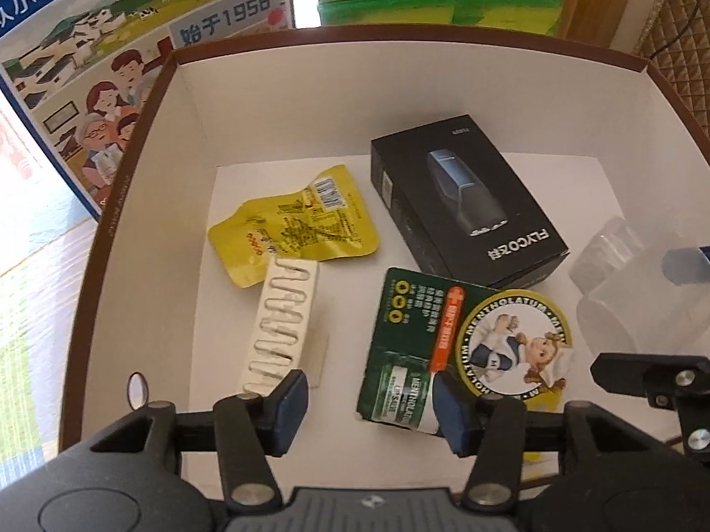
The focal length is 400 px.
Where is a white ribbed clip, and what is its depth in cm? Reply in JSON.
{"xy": [283, 330], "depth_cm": 20.2}
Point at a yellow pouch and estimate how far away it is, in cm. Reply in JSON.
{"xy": [293, 228], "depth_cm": 26.1}
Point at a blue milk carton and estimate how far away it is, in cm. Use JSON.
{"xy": [109, 44], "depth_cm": 18.5}
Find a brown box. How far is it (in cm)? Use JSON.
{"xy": [325, 97], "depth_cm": 25.6}
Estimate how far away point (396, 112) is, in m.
0.273
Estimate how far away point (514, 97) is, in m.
0.262
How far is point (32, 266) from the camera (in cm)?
26.5
